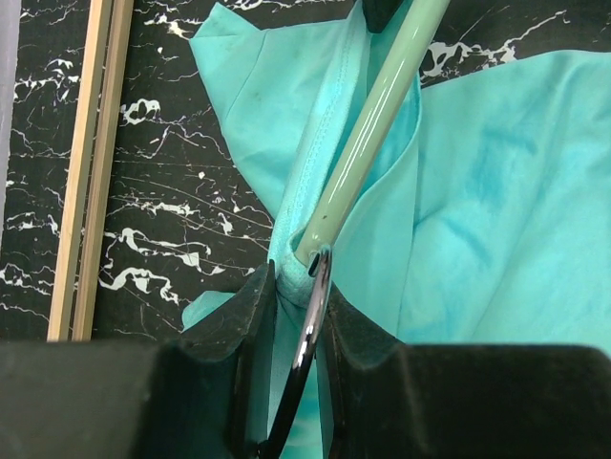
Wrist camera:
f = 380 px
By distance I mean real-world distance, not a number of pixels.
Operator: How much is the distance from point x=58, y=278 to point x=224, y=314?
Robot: 0.326 meters
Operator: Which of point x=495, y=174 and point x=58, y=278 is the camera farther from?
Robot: Point x=58, y=278
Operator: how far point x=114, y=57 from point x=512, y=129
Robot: 0.359 meters
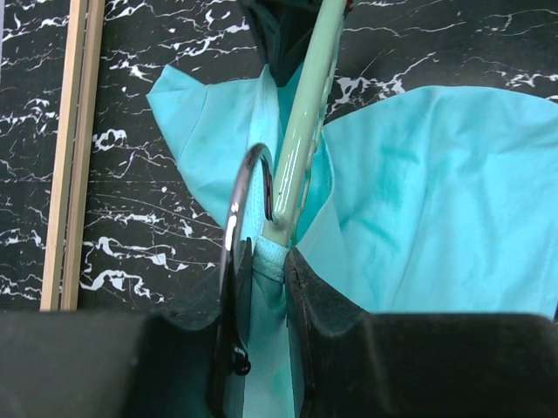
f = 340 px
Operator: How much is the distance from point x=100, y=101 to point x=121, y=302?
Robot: 0.246 meters
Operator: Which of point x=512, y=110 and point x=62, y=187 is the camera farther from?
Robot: Point x=62, y=187
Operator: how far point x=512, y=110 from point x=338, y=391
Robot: 0.362 meters
